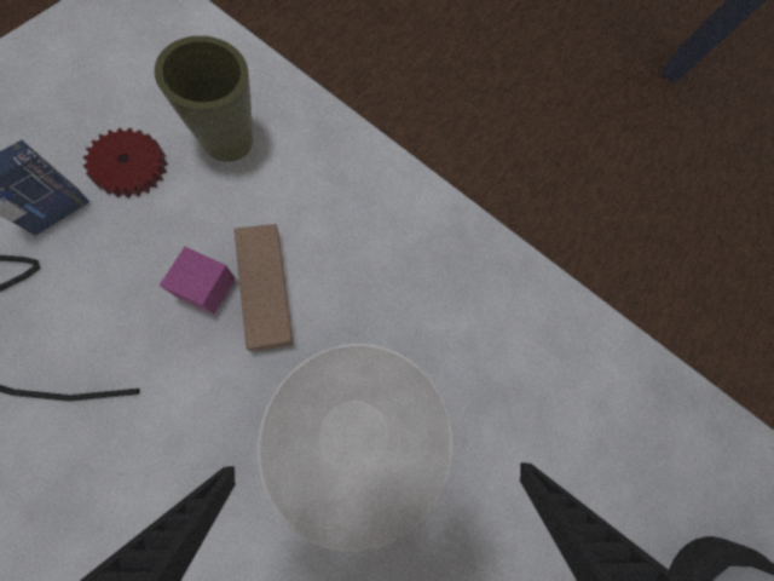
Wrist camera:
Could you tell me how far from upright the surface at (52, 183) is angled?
0°
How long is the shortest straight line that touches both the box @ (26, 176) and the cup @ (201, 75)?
8.2 cm
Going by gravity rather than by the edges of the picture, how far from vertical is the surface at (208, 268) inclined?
90°
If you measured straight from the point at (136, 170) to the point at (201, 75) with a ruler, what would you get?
8.4 cm
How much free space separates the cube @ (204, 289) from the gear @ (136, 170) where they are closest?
6.6 cm
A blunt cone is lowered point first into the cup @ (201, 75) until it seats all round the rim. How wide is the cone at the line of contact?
4.7 cm
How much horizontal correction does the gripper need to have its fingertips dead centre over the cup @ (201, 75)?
24.2 cm
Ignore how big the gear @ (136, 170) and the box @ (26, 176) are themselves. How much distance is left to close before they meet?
1.1 cm
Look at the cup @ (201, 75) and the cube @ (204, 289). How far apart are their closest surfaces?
8.0 cm
